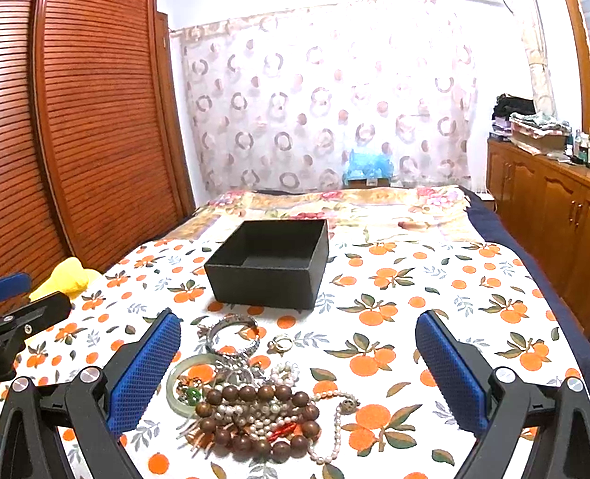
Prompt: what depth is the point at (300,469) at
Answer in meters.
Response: 0.16 m

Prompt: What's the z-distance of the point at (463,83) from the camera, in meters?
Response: 1.64 m

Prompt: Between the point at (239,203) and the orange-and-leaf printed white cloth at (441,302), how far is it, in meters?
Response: 1.33 m

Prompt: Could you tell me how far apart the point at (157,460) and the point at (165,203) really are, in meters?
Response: 1.36 m

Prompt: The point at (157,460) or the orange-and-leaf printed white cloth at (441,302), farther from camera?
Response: the orange-and-leaf printed white cloth at (441,302)

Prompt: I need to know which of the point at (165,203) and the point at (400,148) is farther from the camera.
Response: the point at (400,148)

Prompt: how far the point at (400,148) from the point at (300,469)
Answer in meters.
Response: 2.18 m

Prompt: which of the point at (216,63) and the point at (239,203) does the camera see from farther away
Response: the point at (216,63)

